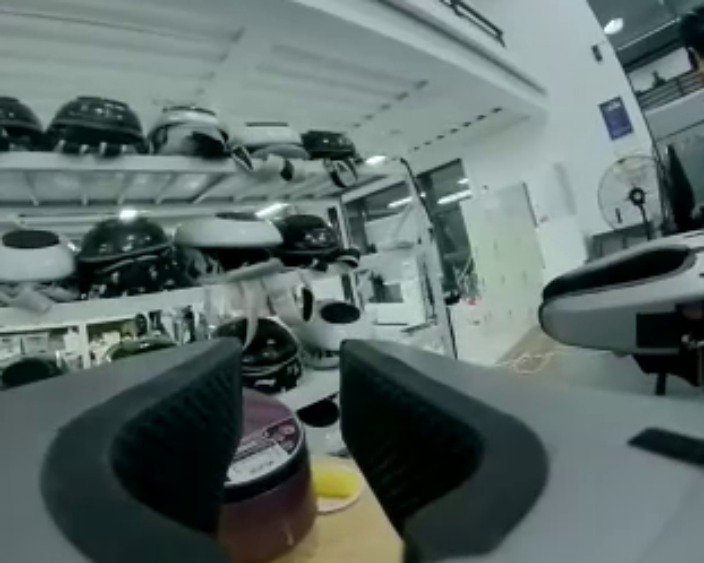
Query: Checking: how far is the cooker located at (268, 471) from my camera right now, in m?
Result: 0.452 m
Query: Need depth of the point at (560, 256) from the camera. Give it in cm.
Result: 396.0 cm
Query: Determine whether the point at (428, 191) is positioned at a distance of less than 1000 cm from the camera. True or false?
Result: true
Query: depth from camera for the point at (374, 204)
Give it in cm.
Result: 646.6 cm
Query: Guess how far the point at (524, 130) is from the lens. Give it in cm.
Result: 414.8 cm
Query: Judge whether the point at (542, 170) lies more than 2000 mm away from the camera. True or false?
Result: true
